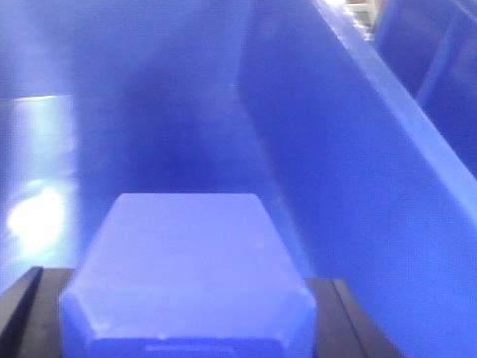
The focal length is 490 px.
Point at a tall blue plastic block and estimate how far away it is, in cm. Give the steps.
Location: (188, 304)
Edge pixels: (62, 327), (312, 327)
Span in the image = 312 - 62 = 250 px
Real span: about 4.1 cm
Depth = focal length * real span / span in the image = 490 * 4.1 / 250 = 8.0 cm
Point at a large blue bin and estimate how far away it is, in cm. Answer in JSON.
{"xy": [26, 106], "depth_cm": 53.0}
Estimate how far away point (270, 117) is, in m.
0.466
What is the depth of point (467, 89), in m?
0.398
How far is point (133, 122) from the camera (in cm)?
51.8
